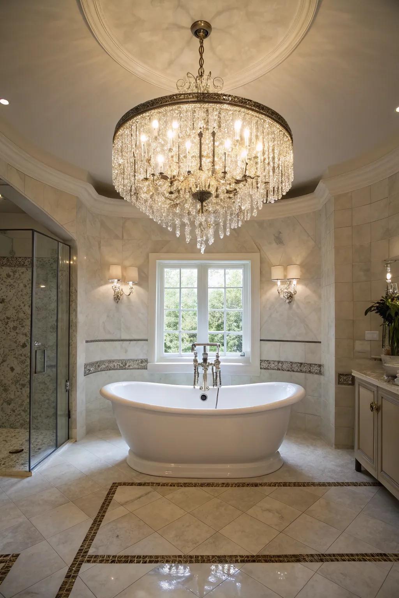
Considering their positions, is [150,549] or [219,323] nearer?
[150,549]

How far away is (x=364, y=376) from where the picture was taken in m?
2.78

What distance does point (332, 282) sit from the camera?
3.52m

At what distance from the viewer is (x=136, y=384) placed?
3.47 metres

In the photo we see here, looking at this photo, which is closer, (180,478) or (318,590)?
(318,590)

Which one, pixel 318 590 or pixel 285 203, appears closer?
pixel 318 590

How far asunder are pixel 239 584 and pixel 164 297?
307 cm

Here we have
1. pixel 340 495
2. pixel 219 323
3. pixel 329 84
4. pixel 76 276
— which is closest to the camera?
pixel 329 84

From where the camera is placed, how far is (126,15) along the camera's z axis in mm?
1685

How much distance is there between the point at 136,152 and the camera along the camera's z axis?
2039 mm

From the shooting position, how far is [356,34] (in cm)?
177

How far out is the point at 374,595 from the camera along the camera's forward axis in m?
1.64

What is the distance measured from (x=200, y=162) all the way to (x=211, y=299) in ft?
8.39

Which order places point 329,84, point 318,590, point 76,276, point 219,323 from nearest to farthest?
point 318,590 < point 329,84 < point 76,276 < point 219,323

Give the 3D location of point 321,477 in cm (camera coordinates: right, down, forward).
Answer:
(99, 146, 283)

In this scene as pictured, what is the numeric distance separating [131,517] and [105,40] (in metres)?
2.83

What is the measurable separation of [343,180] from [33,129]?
110 inches

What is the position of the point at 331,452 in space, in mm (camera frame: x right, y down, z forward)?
(1272, 1474, 3338)

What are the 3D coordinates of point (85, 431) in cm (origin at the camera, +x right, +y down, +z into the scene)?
(-125, 145, 379)

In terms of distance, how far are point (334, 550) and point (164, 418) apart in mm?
1402

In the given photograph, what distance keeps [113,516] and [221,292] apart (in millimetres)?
2683

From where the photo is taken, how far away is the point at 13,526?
7.13ft

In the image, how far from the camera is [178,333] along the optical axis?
4324mm
